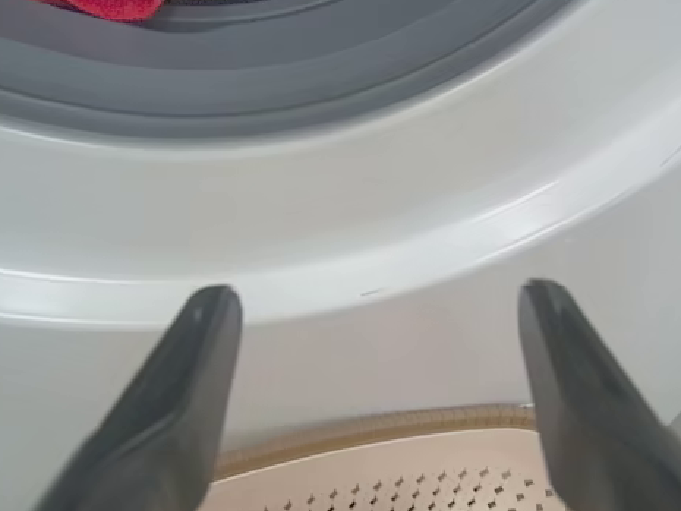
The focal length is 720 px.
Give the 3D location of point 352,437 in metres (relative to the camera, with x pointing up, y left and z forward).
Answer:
(-0.089, -0.006, 0.367)

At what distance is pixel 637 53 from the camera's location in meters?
0.226

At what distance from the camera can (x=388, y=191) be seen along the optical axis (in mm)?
261

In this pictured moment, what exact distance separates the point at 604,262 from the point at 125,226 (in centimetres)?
18.6

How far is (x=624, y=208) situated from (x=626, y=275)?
0.045 metres

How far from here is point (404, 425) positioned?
370 mm

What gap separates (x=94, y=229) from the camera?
0.832 ft

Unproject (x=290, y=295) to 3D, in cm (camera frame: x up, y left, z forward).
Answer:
(-1.5, 1.9, 28.9)

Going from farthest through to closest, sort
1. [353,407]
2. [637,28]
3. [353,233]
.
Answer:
1. [353,407]
2. [353,233]
3. [637,28]

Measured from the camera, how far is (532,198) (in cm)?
26.9

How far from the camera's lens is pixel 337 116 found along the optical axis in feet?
0.749

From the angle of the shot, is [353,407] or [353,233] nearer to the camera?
[353,233]

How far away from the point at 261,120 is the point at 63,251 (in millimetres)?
88

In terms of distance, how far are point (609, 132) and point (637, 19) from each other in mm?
46

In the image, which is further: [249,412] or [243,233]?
[249,412]

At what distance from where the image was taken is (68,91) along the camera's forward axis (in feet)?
0.732

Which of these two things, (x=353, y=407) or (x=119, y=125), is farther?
(x=353, y=407)

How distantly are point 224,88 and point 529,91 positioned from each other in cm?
10.1

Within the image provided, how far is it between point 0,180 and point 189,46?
7.5cm

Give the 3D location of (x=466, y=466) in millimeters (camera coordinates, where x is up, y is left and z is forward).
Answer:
(-111, -67, 392)

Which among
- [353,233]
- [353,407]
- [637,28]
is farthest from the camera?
[353,407]

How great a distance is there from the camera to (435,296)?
11.50 inches

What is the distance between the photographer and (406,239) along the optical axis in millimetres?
281
